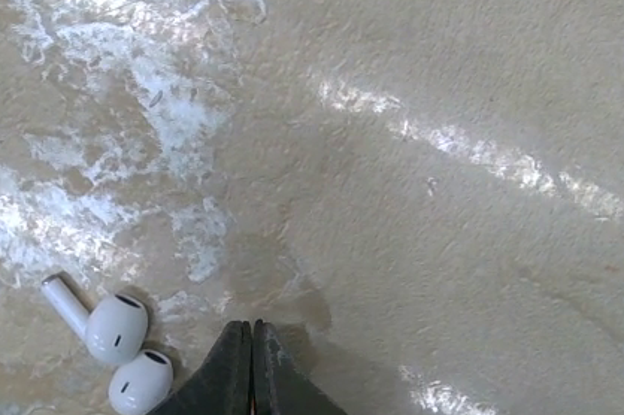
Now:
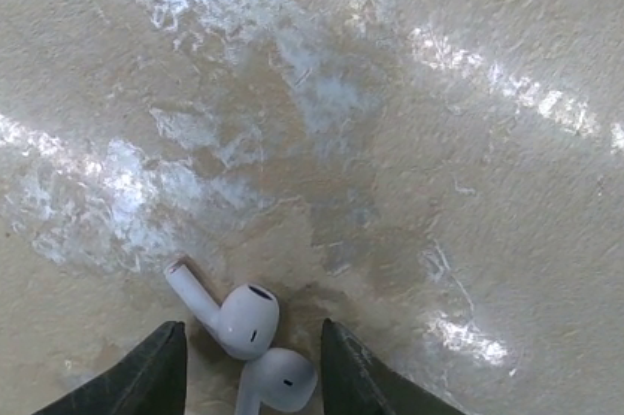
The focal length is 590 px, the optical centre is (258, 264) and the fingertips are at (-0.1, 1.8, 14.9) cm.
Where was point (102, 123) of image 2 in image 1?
out of view
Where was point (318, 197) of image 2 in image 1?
[178, 209]
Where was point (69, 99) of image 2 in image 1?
out of view
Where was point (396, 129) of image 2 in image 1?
[242, 143]
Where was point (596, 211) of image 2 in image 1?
[430, 211]
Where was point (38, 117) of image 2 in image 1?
out of view
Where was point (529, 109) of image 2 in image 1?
[358, 120]
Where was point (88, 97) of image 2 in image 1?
out of view
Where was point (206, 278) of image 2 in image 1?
[81, 291]
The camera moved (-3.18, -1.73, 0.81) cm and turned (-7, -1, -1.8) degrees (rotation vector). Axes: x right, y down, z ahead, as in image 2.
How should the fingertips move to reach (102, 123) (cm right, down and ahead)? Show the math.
Match in image 1: out of view, so can't triangulate
Estimated depth ≈ 14.4 cm
Right of the camera = (x − centre x) × depth ÷ focal length = (102 − 258) × 14.4 ÷ 590 = -3.8 cm
Down from the camera = (y − centre y) × depth ÷ focal length = (123 − 264) × 14.4 ÷ 590 = -3.4 cm
Offset = (right, down, depth) − fingertips = (-3.8, -3.4, 14.4) − (-0.1, 1.8, 14.9) = (-3.7, -5.2, -0.5) cm
Between the fingers? no
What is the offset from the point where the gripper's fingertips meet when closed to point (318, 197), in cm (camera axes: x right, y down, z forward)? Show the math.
Match in image 1: (178, 209)
Lens distortion: small
Without the rotation = (178, 209) rotated by (7, 1, 1.8) degrees = (190, 133)
Shift in x = 190 − 318 = -128 px
Pixels from centre = 190 − 258 = -68 px
Depth = (focal length × move right − pixels from centre × move ahead) ÷ shift = (590 × (-3.18) − (-68) × 0.81) ÷ (-128) = (-1876.2 − (-55.08)) ÷ (-128) = -1821.12 ÷ (-128) = 14.2 cm
Right of the camera = (x − centre x) × depth ÷ focal length = (318 − 258) × 14.2 ÷ 590 = 1.4 cm
Down from the camera = (y − centre y) × depth ÷ focal length = (197 − 264) × 14.2 ÷ 590 = -1.6 cm
Offset = (right, down, depth) − fingertips = (1.4, -1.6, 14.2) − (-0.1, 1.8, 14.9) = (1.5, -3.4, -0.7) cm
Between the fingers? no
